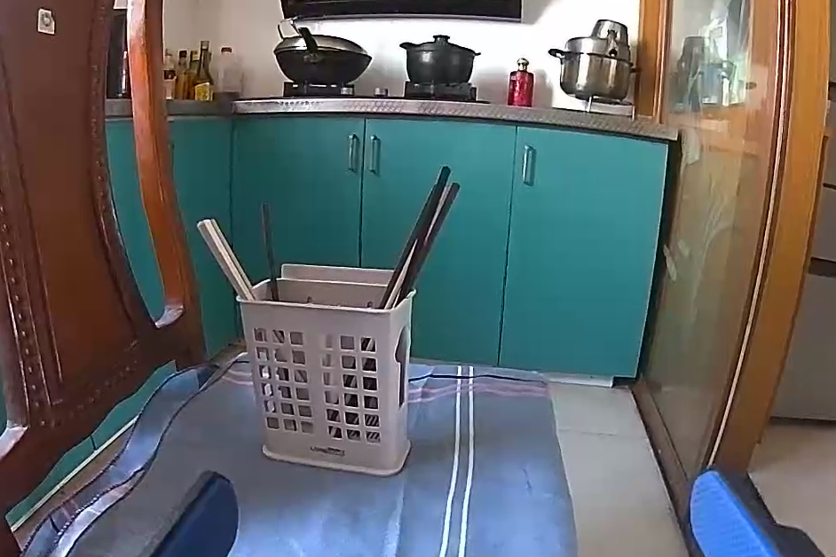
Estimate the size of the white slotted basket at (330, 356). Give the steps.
Physical span ≈ 17.7 cm
Edge pixels: (322, 467), (327, 267)
Span in the image = √((327 - 322)² + (467 - 267)²) = 200 px
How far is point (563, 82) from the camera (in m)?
1.686
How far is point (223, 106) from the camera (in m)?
1.336
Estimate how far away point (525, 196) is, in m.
1.425
